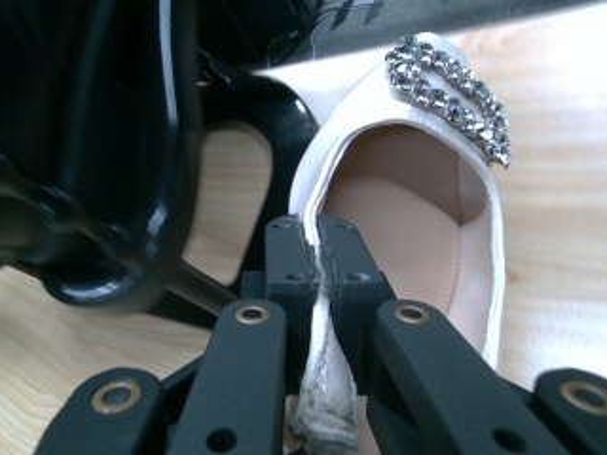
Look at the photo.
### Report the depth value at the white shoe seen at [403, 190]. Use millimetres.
171 millimetres

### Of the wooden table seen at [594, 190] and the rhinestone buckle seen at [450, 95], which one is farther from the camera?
The wooden table

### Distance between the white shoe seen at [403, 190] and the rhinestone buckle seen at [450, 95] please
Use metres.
0.04 metres

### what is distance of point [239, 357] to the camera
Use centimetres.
6 centimetres

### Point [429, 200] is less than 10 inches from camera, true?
Yes

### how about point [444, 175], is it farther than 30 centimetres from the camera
No

